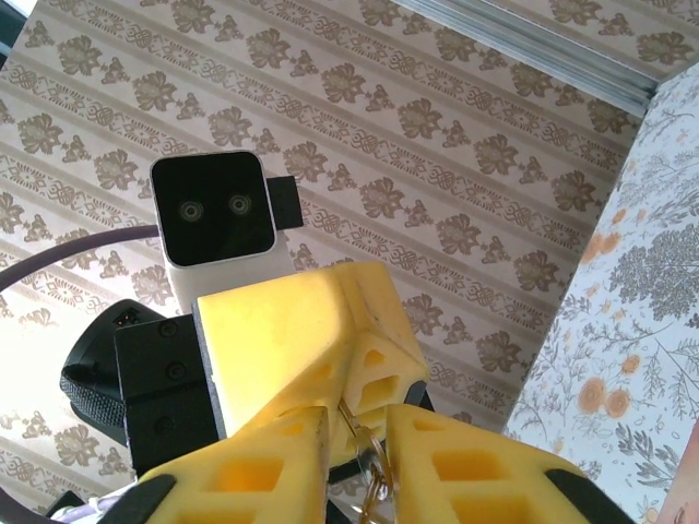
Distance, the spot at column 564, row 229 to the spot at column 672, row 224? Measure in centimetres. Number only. 23.9
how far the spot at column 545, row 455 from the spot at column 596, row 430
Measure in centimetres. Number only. 41.8
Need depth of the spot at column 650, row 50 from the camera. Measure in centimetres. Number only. 59.8
